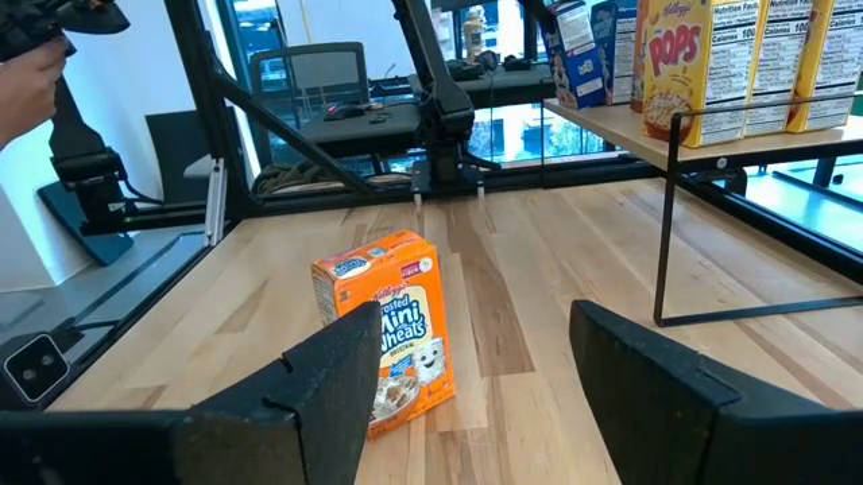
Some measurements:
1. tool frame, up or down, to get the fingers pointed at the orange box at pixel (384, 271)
For pointing at the orange box at pixel (384, 271), the required vertical shift in the gripper's frame is down.
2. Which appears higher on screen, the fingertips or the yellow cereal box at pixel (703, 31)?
The yellow cereal box at pixel (703, 31) is higher in the photo.
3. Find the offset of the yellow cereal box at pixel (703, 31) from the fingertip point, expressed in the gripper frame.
In gripper coordinates, the offset from the fingertips to the yellow cereal box at pixel (703, 31) is 17.7 cm to the right, 8.9 cm up and 24.8 cm forward.
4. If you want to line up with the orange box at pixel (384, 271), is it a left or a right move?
Relative to my fingers, the orange box at pixel (384, 271) is on my left.
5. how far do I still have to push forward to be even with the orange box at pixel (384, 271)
The fingertips would come level with the orange box at pixel (384, 271) after a forward move of 15.0 cm.
